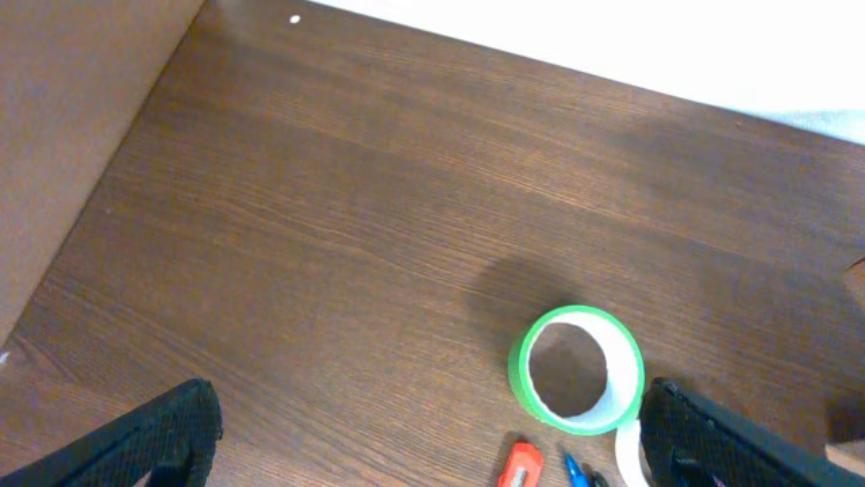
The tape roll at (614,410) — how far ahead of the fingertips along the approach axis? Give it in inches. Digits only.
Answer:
6.4
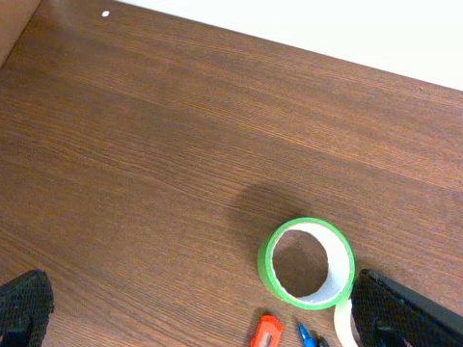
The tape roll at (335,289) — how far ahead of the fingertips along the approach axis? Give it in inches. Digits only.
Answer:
6.4
